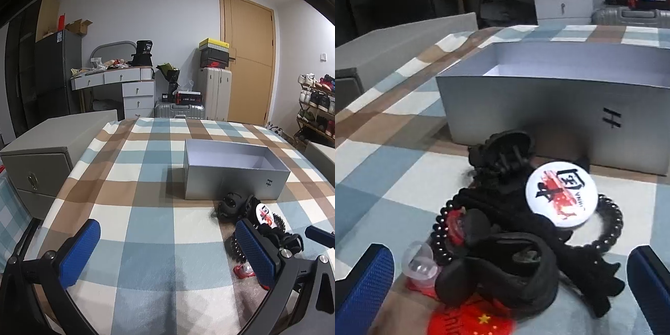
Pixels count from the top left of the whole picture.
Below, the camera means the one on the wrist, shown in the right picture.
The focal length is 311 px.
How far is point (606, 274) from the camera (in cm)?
13.5
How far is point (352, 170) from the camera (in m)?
0.27
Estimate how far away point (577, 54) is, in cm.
28.1
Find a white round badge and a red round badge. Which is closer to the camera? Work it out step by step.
White round badge: at (559, 196), depth ≈ 17.7 cm
Red round badge: at (471, 334), depth ≈ 12.2 cm
Depths: 12.2 < 17.7
Closer: red round badge
